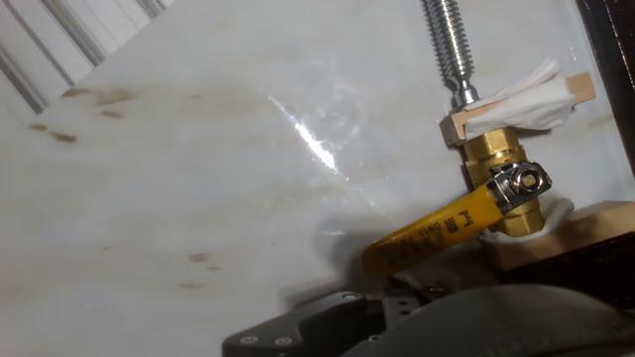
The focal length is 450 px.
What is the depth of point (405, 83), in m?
0.26
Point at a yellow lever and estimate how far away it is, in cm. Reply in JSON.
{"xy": [521, 182], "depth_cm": 21.4}
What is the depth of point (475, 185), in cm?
24.6
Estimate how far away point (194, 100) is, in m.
0.27
